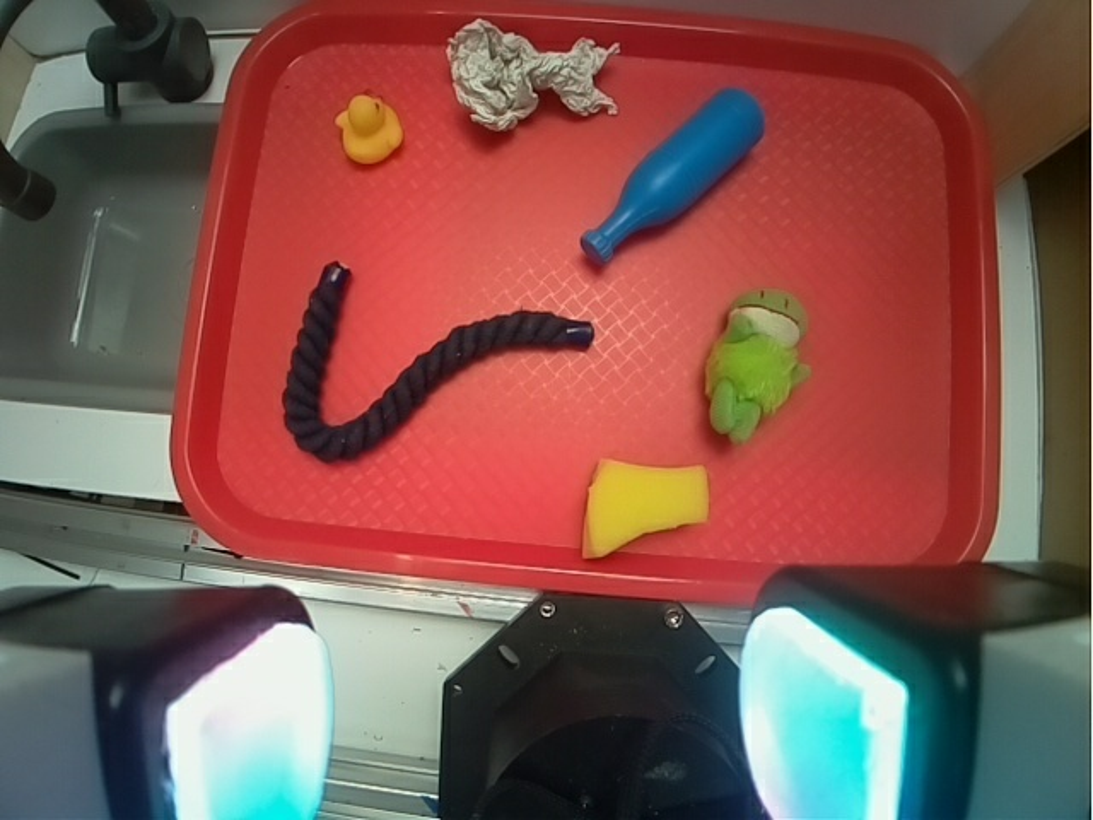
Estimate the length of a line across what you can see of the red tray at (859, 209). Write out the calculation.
Physical size ≈ 41.9 cm
Edges: (197, 266), (997, 333)
Apparent size = √((997 - 197)² + (333 - 266)²) = 803 px
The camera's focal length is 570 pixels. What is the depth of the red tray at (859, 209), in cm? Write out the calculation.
Distance = focal length · physical size / apparent size = 570 · 41.9 / 803 = 29.7 cm
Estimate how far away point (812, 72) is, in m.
0.30
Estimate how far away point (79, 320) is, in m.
0.32
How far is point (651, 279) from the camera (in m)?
0.29
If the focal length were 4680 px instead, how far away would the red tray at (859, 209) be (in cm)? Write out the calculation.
Distance = focal length · physical size / apparent size = 4680 · 41.9 / 803 = 244.2 cm
